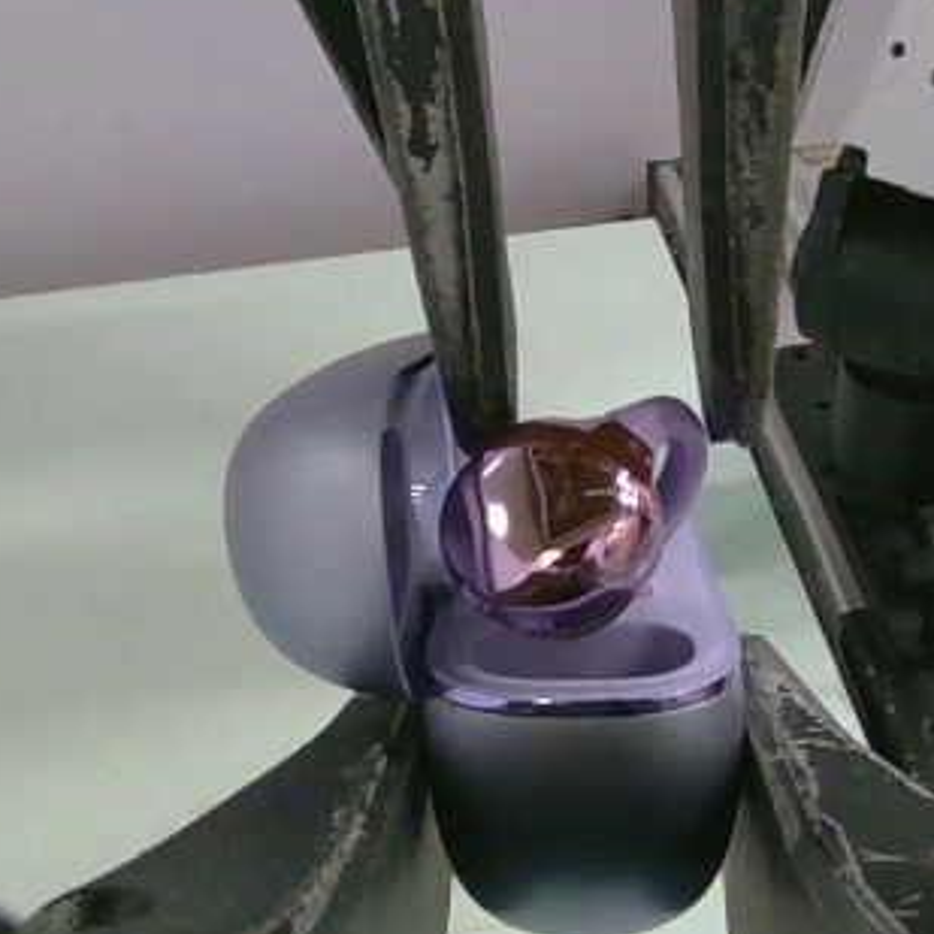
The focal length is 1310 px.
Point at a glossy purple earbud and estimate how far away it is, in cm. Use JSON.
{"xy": [572, 497], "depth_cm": 10.9}
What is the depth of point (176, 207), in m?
0.747
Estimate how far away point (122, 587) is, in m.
0.532
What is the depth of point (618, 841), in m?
0.105
